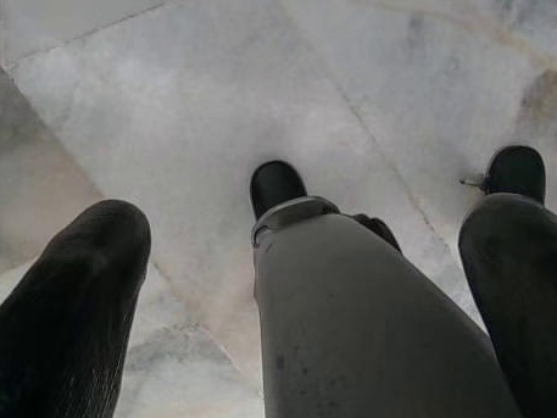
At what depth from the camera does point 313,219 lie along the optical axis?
0.321 meters

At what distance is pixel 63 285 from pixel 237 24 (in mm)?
544

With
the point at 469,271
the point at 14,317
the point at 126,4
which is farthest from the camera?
the point at 126,4

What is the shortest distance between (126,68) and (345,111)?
0.859 feet

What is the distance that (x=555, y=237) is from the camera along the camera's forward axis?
8.0 cm

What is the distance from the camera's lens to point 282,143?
58.8 centimetres

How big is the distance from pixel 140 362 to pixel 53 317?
607 millimetres

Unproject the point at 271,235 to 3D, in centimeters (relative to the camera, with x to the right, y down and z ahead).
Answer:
(-0.4, 1.8, 33.3)

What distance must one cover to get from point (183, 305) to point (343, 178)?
0.252 meters

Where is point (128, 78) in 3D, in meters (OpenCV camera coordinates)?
(-0.174, -0.152, 0.569)

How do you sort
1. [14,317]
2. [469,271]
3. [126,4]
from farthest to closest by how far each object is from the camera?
[126,4], [469,271], [14,317]

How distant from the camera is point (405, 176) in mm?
600

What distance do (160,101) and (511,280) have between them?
1.770 feet

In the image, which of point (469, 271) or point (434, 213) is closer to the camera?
point (469, 271)

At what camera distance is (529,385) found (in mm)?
79

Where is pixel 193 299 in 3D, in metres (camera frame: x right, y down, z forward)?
(-0.105, 0.112, 0.609)

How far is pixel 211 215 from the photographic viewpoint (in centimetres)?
59.6

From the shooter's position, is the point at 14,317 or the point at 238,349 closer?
the point at 14,317

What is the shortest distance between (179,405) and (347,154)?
386 mm

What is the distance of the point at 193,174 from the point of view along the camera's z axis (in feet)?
1.928

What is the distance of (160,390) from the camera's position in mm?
631

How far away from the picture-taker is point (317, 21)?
56.7cm

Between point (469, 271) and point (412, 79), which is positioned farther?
point (412, 79)
